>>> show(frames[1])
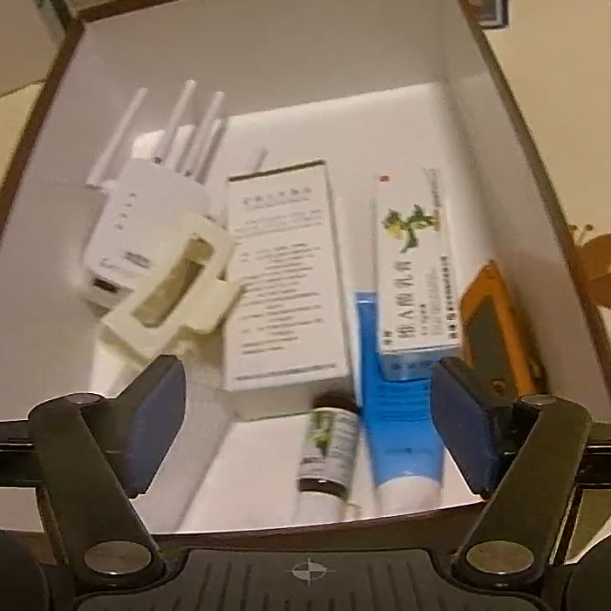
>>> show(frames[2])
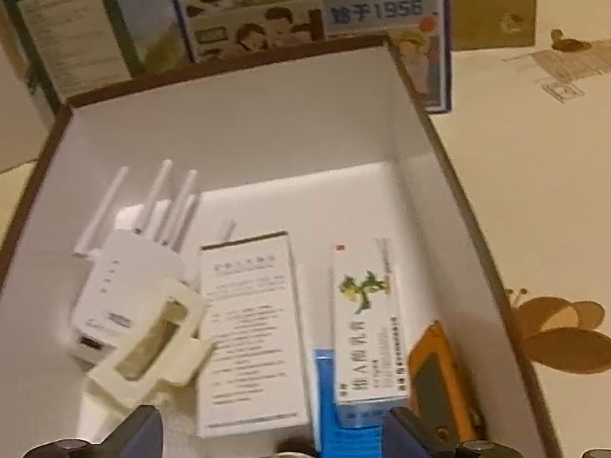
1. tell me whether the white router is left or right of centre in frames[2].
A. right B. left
B. left
